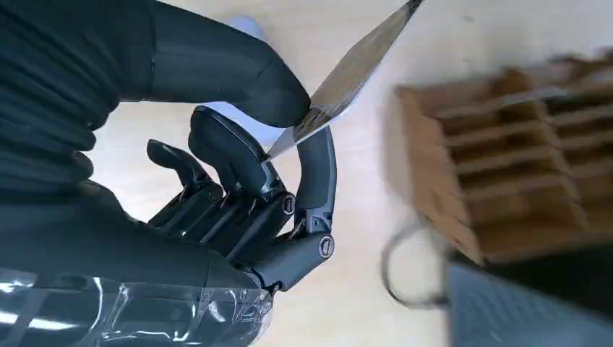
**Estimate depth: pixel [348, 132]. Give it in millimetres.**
365 mm

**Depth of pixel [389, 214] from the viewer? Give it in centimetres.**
40.9 cm

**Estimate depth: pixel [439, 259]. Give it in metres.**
0.448 m

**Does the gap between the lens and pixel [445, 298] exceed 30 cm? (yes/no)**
yes

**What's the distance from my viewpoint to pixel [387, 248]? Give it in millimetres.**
426 mm

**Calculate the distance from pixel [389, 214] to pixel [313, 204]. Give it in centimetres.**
29.9 cm

